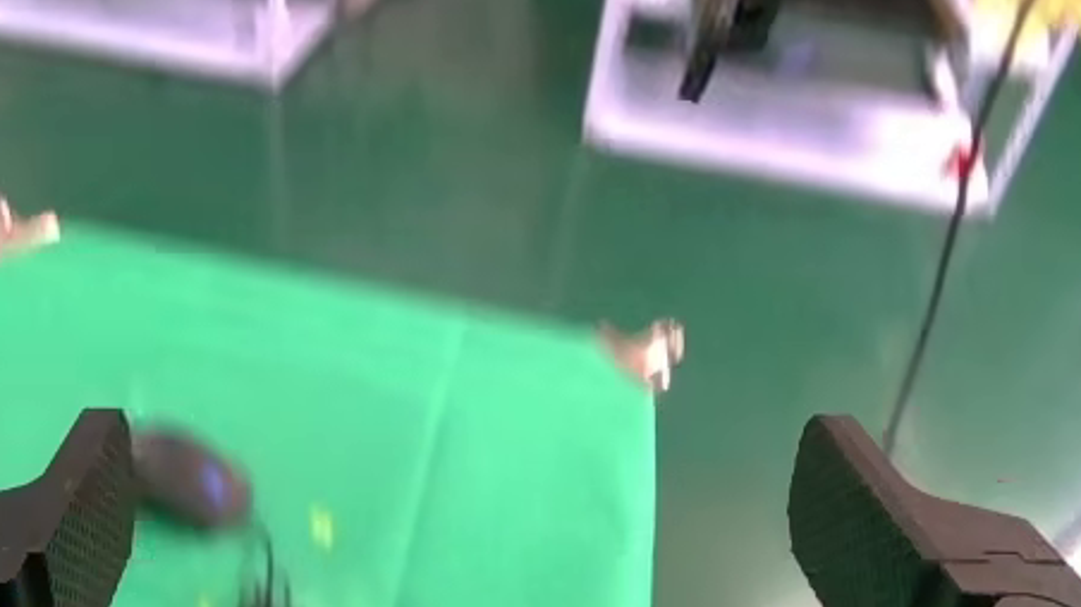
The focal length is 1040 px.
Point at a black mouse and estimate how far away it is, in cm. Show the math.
Location: (190, 481)
Edge pixels: (192, 438), (192, 526)
Size in pixels = 526 - 438 = 88 px
Physical size ~ 5.6 cm
Depth = focal length * physical size / size in pixels = 1040 * 5.6 / 88 = 66.2 cm
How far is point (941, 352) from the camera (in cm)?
207.7
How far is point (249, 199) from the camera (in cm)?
227.5
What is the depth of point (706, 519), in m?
1.651
